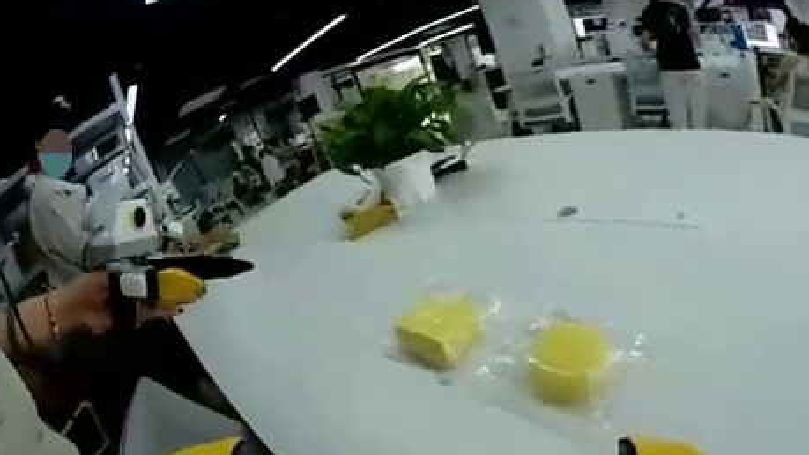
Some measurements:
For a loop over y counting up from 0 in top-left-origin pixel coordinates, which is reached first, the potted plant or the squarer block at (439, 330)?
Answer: the potted plant
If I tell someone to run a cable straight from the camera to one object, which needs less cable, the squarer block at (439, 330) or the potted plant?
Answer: the squarer block
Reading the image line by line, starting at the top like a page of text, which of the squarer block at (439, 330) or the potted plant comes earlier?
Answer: the potted plant
